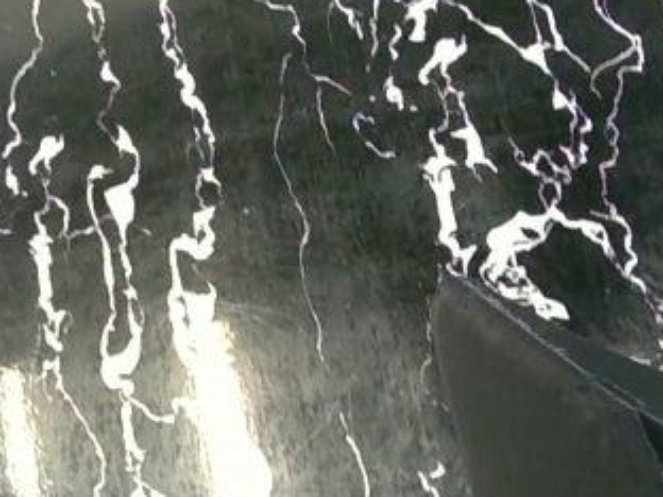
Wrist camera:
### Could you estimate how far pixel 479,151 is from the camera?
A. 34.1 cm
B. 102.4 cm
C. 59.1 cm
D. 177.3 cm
A. 34.1 cm

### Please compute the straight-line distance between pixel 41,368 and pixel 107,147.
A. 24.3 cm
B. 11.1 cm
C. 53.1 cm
B. 11.1 cm

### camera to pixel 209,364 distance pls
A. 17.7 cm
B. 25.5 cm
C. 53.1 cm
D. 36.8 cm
D. 36.8 cm

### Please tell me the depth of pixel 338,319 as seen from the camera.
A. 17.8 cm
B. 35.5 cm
B. 35.5 cm

